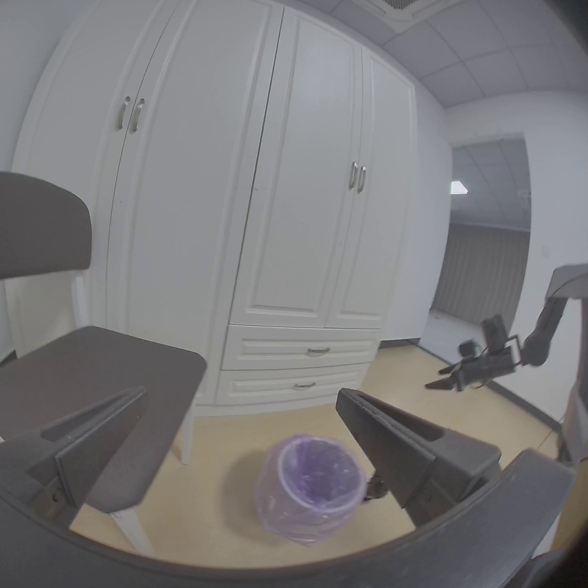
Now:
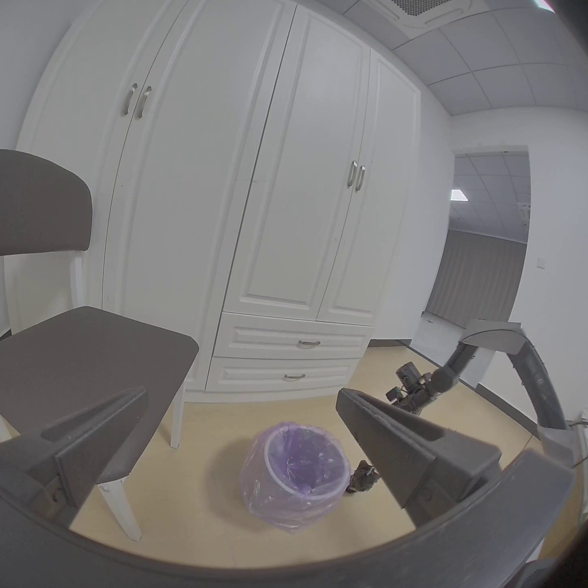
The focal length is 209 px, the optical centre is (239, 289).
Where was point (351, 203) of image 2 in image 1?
[353, 205]
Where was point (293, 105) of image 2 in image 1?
[289, 110]
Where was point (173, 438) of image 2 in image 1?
[184, 454]
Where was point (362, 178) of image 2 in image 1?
[363, 179]
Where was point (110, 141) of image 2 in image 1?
[106, 157]
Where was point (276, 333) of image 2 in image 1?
[284, 343]
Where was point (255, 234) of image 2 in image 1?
[258, 244]
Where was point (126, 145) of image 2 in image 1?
[122, 160]
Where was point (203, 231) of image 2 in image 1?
[205, 243]
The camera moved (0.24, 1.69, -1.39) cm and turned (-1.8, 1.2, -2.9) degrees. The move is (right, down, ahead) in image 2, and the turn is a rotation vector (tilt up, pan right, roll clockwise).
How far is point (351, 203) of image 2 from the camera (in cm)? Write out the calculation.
In image 1: (353, 205)
Lens distortion: too large to triangulate
Estimated depth ≈ 71.6 cm
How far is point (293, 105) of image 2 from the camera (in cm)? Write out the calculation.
In image 1: (289, 110)
Lens distortion: too large to triangulate
Estimated depth ≈ 55.5 cm
